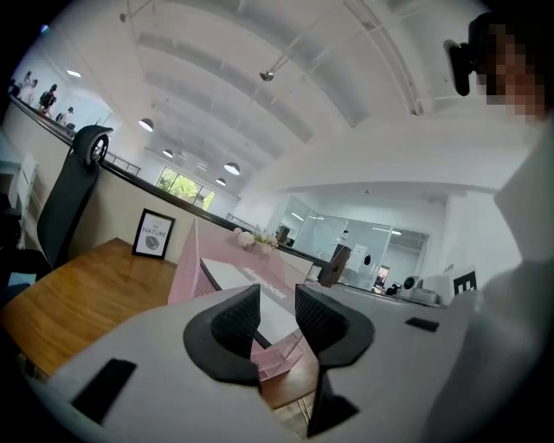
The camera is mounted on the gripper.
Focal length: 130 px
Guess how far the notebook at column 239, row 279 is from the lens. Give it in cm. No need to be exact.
Roughly 22 cm.
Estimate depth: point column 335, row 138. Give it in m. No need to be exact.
Roughly 2.31 m.
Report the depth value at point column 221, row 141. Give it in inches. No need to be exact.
Roughly 162 in.
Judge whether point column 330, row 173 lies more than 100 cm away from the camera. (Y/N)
Y.
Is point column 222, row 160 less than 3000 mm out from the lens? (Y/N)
N.
